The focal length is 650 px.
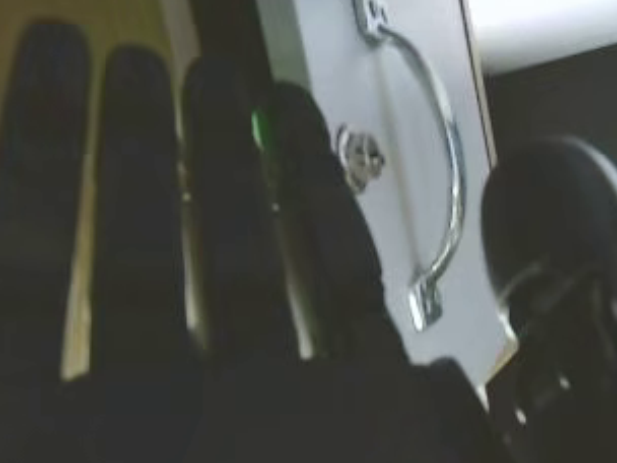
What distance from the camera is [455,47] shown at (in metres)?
0.41

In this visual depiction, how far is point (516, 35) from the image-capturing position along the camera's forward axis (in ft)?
2.36

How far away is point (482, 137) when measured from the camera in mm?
440

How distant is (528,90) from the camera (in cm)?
94.0

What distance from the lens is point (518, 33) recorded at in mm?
709
